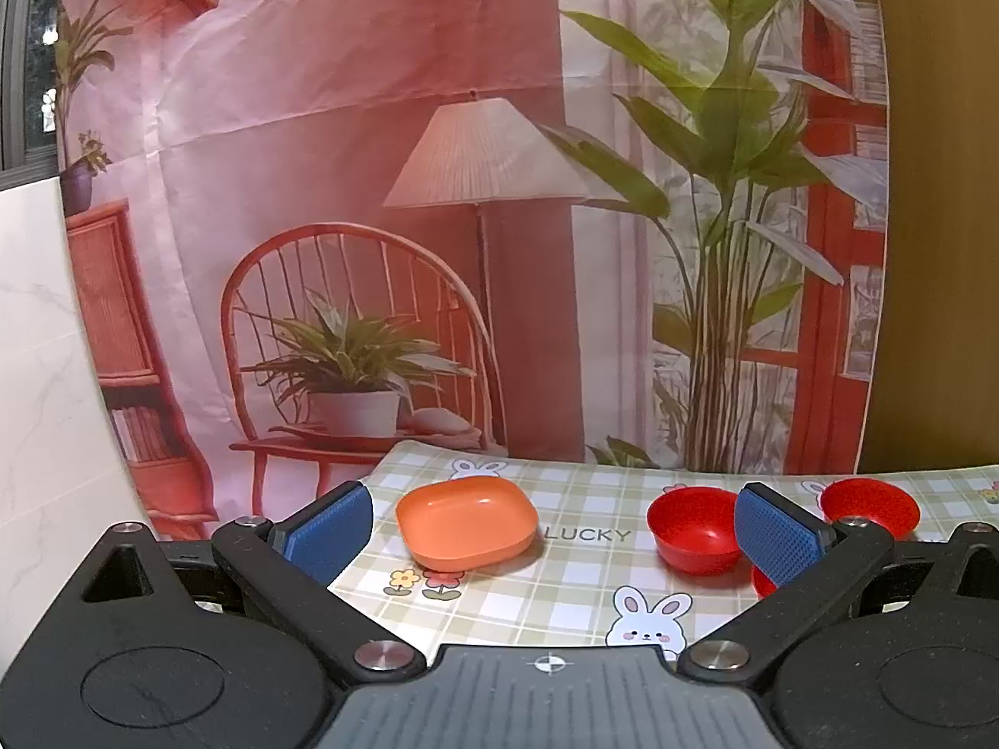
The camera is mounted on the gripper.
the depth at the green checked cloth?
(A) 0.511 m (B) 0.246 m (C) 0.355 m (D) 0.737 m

A

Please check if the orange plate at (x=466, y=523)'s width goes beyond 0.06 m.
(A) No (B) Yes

B

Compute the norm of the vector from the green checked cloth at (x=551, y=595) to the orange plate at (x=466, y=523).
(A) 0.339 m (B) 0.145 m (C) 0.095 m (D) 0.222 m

B

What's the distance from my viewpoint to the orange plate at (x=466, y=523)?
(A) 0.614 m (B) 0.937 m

A

